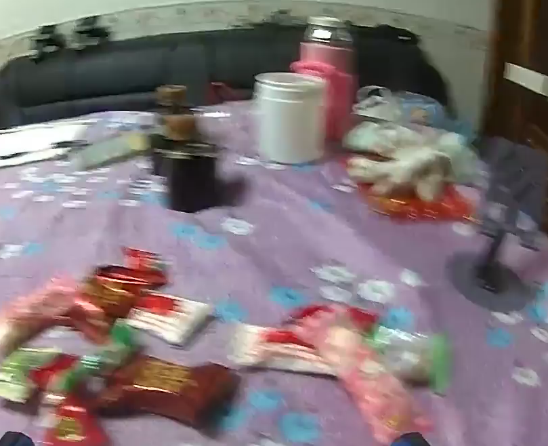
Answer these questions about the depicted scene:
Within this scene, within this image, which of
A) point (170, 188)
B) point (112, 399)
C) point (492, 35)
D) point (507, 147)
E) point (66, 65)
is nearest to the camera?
point (112, 399)

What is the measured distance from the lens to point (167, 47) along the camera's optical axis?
152.2 cm

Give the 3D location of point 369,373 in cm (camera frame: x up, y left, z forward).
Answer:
(-7.8, -5.3, 20.9)

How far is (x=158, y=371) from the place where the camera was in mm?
212

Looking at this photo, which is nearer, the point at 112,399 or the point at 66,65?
the point at 112,399

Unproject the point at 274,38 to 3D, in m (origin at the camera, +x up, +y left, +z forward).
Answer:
(0.716, -0.023, 1.504)

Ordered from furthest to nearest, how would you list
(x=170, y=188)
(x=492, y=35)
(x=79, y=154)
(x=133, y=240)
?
(x=492, y=35)
(x=79, y=154)
(x=170, y=188)
(x=133, y=240)

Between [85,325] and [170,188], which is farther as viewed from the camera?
[170,188]

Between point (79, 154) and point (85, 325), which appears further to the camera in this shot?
point (79, 154)

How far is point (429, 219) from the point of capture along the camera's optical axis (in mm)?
393

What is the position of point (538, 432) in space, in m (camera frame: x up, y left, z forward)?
(-0.110, -0.163, 0.187)

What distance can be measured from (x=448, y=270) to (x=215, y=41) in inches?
57.12

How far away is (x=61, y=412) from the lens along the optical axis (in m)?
0.186

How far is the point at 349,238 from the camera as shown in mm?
350

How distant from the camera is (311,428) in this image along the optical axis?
0.659ft

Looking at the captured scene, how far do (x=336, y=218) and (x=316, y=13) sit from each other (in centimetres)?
151.4

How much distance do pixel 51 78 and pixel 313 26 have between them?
4.432ft

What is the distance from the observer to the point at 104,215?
42.0 centimetres

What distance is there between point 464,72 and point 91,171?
1.684 metres

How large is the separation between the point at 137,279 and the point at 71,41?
1748 millimetres

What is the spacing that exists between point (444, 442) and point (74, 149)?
671 millimetres

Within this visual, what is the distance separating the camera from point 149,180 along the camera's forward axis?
0.499 metres

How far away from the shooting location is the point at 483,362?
0.238 m
